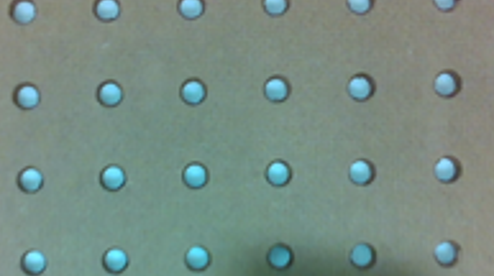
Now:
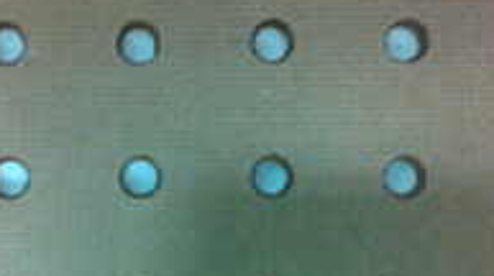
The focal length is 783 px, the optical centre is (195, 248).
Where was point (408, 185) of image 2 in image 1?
[366, 260]
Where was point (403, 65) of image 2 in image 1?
[360, 187]
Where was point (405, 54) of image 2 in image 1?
[362, 178]
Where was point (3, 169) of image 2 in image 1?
[111, 254]
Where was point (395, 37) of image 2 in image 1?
[355, 168]
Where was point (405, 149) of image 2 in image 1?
[363, 238]
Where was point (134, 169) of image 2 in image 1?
[193, 252]
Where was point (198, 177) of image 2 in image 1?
[234, 258]
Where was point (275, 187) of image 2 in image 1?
[282, 262]
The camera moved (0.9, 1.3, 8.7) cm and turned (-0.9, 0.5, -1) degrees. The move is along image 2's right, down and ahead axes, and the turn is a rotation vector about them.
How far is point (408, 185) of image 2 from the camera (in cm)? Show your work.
In image 1: (366, 260)
Lens distortion: small
Without the rotation = (366, 260) rotated by (0.9, -0.5, 1) degrees = (359, 251)
Parallax in y = 251 - 185 = 66 px
Pixels from centre = 251 - 248 = 3 px
Depth = (focal length * move down - pixels from centre * move ahead) / parallax = (783 * 1.3 - 3 * 8.7) / 66 = (1017.9 - 26.1) / 66 = 991.8 / 66 = 15.0 cm
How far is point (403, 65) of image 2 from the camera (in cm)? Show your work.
In image 1: (360, 187)
Lens distortion: small
Without the rotation = (360, 187) rotated by (0.9, -0.5, 1) degrees = (354, 178)
Parallax in y = 178 - 65 = 113 px
Pixels from centre = 178 - 248 = -70 px
Depth = (focal length * move down - pixels from centre * move ahead) / parallax = (783 * 1.3 - (-70) * 8.7) / 113 = (1017.9 - (-609)) / 113 = 1626.9 / 113 = 14.4 cm
